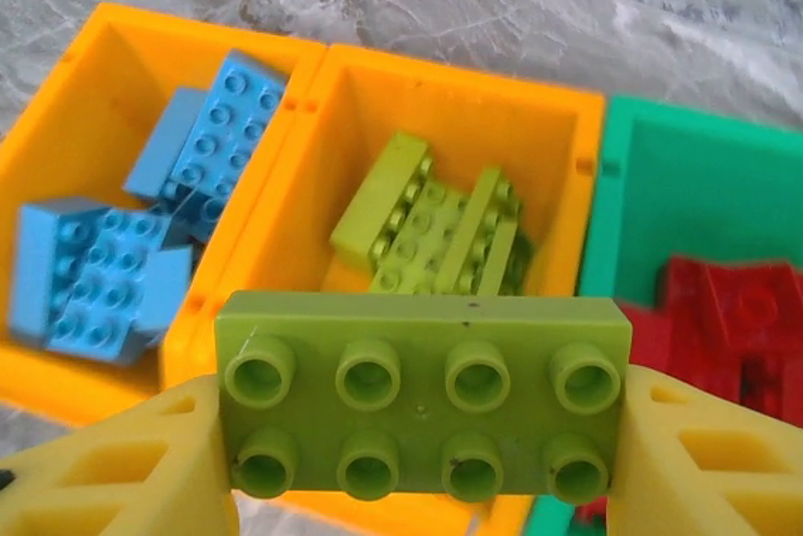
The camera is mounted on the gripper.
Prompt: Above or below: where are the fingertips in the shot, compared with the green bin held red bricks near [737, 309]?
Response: below

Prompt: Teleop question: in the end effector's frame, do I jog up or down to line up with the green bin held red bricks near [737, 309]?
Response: down

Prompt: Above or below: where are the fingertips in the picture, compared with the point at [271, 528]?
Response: above

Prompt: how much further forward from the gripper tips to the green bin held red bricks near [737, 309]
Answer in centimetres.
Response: 10.1 cm

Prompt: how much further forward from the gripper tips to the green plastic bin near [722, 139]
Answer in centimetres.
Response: 12.7 cm

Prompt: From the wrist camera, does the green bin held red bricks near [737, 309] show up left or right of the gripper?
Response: right

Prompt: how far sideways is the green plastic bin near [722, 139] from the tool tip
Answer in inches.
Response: right 4.6 in

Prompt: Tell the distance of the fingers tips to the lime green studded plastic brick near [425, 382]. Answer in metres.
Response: 0.014 m

